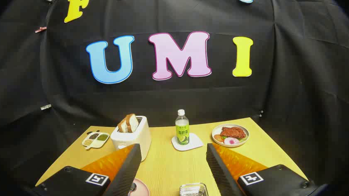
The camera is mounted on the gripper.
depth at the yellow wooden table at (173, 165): 0.501 m
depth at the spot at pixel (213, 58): 0.746 m
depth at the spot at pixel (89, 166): 0.085 m
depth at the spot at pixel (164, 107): 0.833 m
